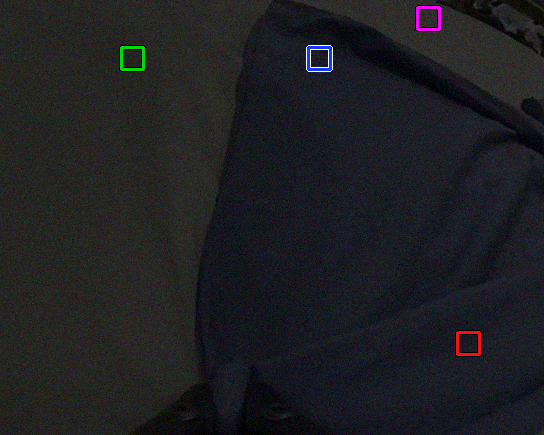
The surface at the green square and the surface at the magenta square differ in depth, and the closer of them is the surface at the green square.
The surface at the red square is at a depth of 167 millimeters.
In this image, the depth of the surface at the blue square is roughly 284 millimeters.
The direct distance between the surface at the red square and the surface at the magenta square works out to 707 millimeters.
